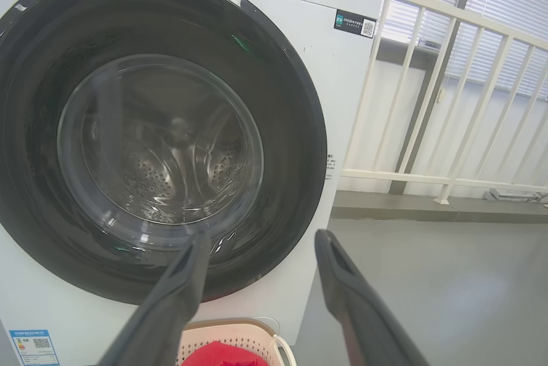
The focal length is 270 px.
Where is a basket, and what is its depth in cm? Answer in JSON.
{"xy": [242, 332], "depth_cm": 55.1}
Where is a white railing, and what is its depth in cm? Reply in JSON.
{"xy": [534, 143], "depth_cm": 161.9}
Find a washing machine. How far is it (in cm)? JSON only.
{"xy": [141, 118], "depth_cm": 40.0}
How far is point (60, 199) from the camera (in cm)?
37.7
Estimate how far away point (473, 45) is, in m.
1.292
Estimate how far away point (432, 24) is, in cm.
126.5
